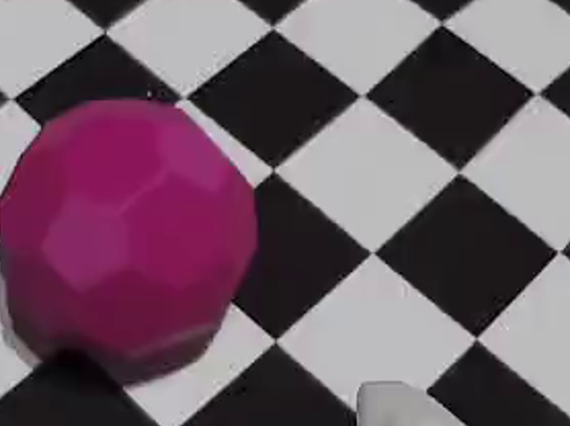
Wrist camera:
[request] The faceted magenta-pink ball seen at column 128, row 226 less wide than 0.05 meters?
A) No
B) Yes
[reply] B)
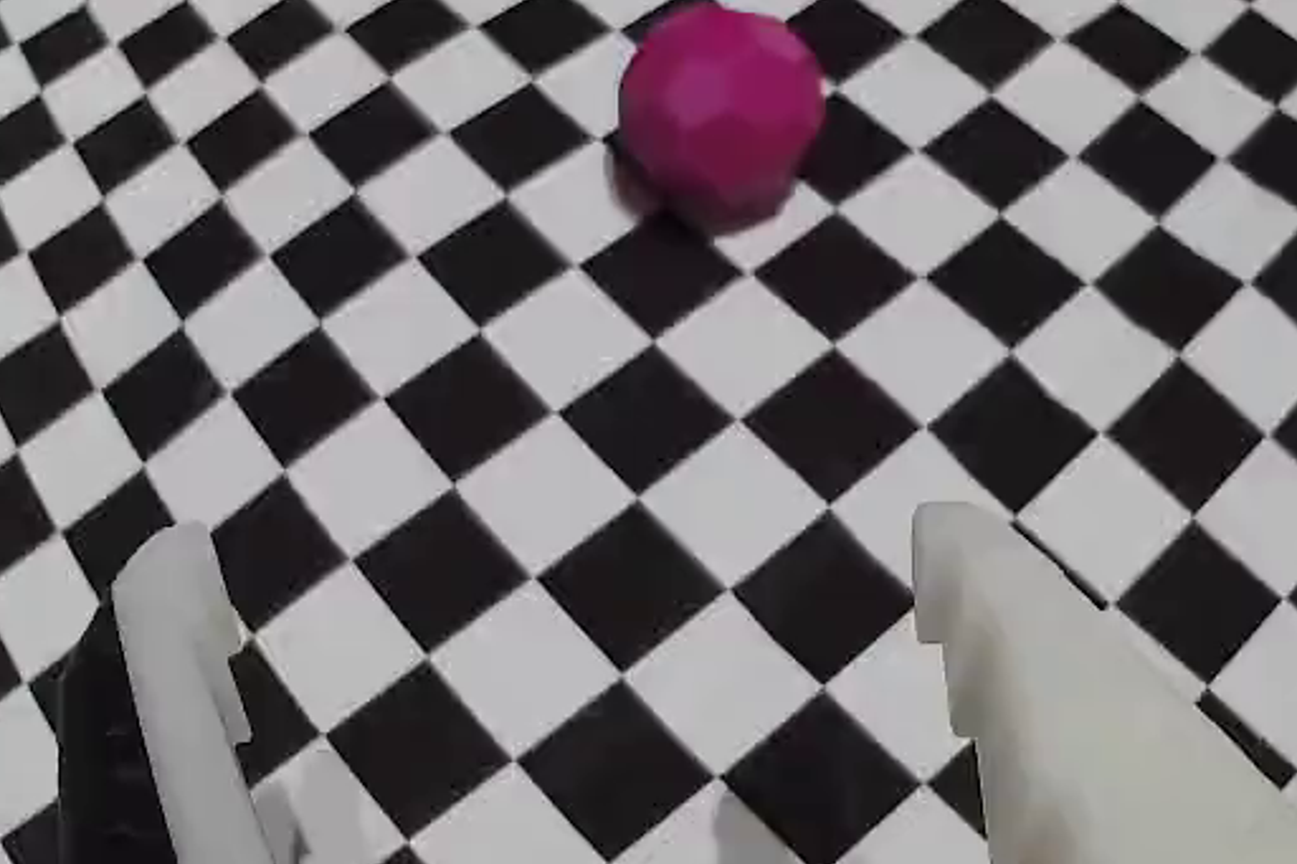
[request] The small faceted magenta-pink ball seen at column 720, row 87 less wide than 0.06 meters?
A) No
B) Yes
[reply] B)
